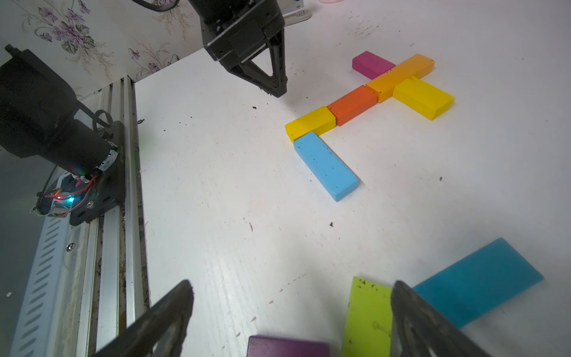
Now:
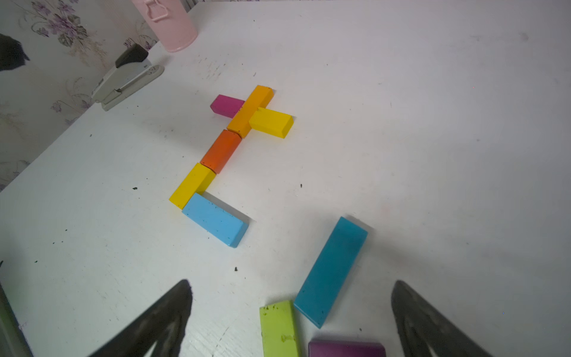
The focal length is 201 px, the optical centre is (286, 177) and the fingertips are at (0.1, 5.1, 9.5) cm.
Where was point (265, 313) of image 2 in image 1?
[360, 286]
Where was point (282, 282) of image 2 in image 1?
[383, 267]
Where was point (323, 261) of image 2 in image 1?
[455, 275]
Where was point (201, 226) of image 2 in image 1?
[307, 165]
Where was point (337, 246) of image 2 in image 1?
[483, 270]
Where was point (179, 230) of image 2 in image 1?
[283, 159]
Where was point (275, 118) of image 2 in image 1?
[431, 93]
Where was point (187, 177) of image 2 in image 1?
[309, 114]
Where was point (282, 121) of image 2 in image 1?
[440, 100]
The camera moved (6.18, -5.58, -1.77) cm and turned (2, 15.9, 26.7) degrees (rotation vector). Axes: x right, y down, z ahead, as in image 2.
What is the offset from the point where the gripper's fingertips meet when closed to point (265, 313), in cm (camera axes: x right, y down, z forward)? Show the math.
Match in image 1: (360, 286)
Lens distortion: small
With the camera's turn undone = (360, 286) rotated by (-2, -15.9, -26.7) degrees = (342, 255)
Parallax in x = 342 − 265 = 77 px
Pixels from centre = 342 − 286 = 56 px
Depth = (focal length × move right − pixels from centre × move ahead) / parallax = (201 × 6.18 − 56 × (-1.77)) / 77 = (1242.18 − (-99.12)) / 77 = 1341.3 / 77 = 17.4 cm
Right of the camera ≈ -1.8 cm
Down from the camera ≈ 11.0 cm
Offset = (right, down, depth) − fingertips = (-1.8, 11.0, 17.4) − (0.1, 5.1, 9.5) = (-1.9, 5.9, 7.9) cm
Is that point where the fingertips would close? no
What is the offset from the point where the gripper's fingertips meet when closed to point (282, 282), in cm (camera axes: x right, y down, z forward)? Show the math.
Match in image 1: (383, 267)
Lens distortion: small
With the camera's turn undone = (383, 267) rotated by (-2, -15.9, -26.7) degrees = (351, 229)
Parallax in x = 351 − 282 = 69 px
Pixels from centre = 351 − 286 = 65 px
Depth = (focal length × move right − pixels from centre × move ahead) / parallax = (201 × 6.18 − 65 × (-1.77)) / 69 = (1242.18 − (-115.05)) / 69 = 1357.23 / 69 = 19.7 cm
Right of the camera ≈ -0.4 cm
Down from the camera ≈ 9.7 cm
Offset = (right, down, depth) − fingertips = (-0.4, 9.7, 19.7) − (0.1, 5.1, 9.5) = (-0.5, 4.6, 10.2) cm
Is that point where the fingertips would close? no
